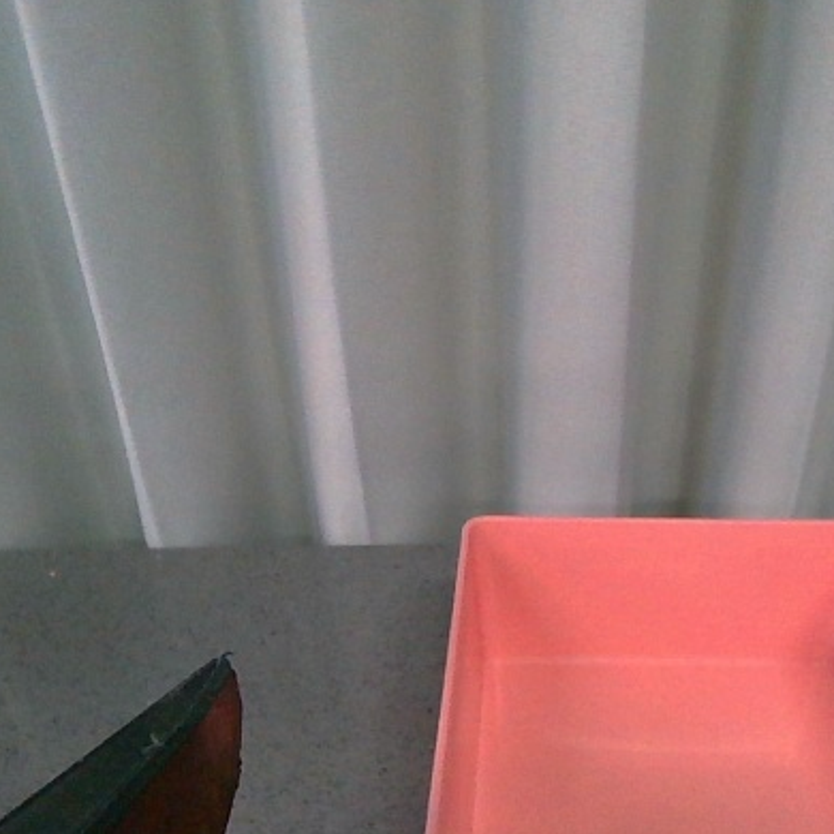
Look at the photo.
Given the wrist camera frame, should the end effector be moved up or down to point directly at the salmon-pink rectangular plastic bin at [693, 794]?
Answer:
down
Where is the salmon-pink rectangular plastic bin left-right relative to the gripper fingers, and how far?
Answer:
right 9.0 cm
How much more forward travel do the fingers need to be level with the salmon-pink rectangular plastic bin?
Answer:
23.3 cm
